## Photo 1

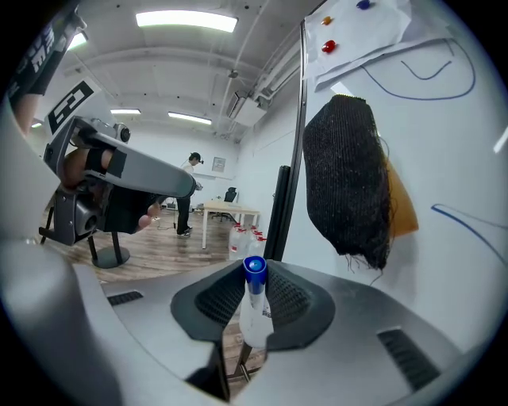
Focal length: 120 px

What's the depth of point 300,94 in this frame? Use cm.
17 cm
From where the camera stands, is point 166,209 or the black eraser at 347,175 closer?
The black eraser at 347,175
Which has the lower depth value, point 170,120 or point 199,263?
Point 199,263
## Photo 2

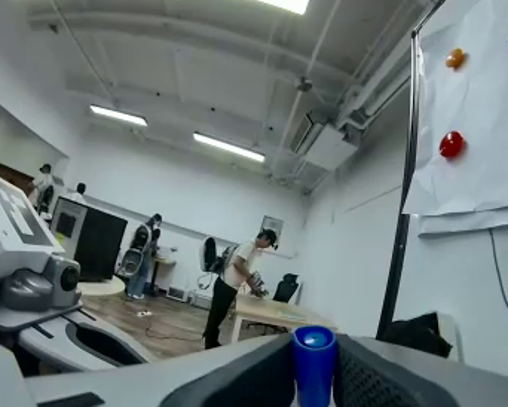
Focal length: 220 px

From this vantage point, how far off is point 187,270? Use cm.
432 cm
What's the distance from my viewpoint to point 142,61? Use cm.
335 cm
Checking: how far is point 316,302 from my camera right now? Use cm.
278 cm
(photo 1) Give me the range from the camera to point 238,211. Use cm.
216 cm
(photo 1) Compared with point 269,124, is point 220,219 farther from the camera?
Yes
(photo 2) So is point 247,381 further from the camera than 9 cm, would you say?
No
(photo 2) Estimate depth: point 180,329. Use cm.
301 cm
